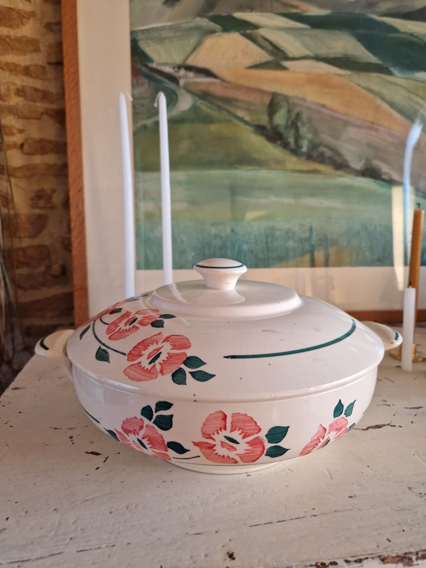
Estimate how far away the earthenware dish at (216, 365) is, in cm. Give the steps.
Edge pixels: (36, 351), (399, 335)
Actual span ≈ 31.4 cm
Span in the image = √((399 − 36)² + (351 − 335)²) = 363 px
Focal length ≈ 380 px
Depth = focal length × actual span / span in the image = 380 × 31.4 / 363 = 32.9 cm
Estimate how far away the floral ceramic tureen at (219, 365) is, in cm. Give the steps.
Edge pixels: (37, 352), (400, 336)
Actual span ≈ 31.4 cm
Span in the image = √((400 − 37)² + (352 − 336)²) = 363 px
Depth = focal length × actual span / span in the image = 380 × 31.4 / 363 = 32.9 cm
